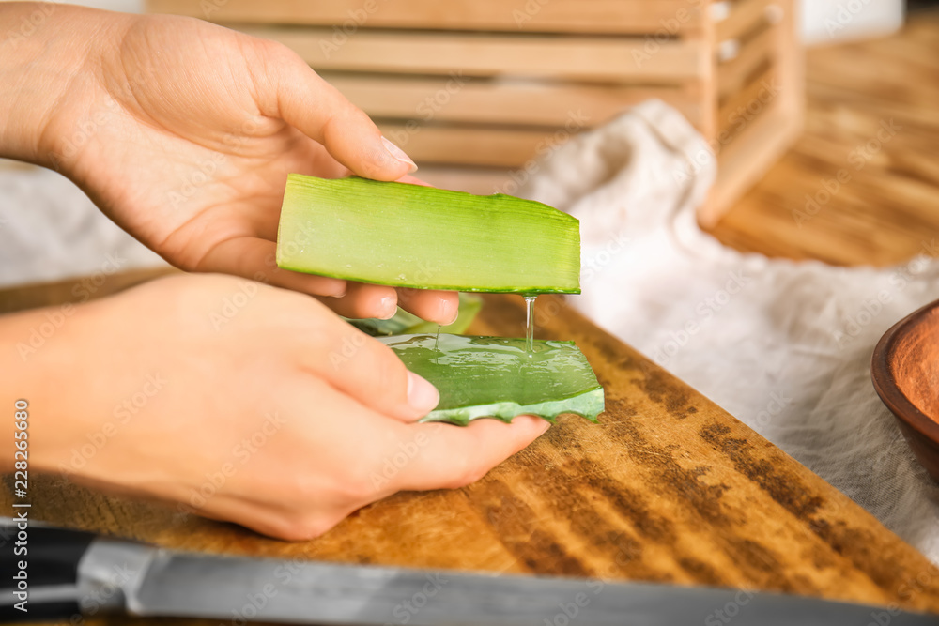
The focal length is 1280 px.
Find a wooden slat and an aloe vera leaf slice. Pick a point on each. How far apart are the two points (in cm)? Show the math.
Wooden slat: pixel (494, 55), depth ≈ 78.5 cm
Aloe vera leaf slice: pixel (426, 238), depth ≈ 44.7 cm
Offset across the image ≈ 13.6 cm
Depth offset = 78.5 - 44.7 = 33.8 cm
Distance = √(offset across the image² + depth offset²) = √(13.6² + 33.8²) = 36.4 cm
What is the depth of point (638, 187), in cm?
62.5
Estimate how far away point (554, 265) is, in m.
0.451
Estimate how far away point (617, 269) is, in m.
0.614
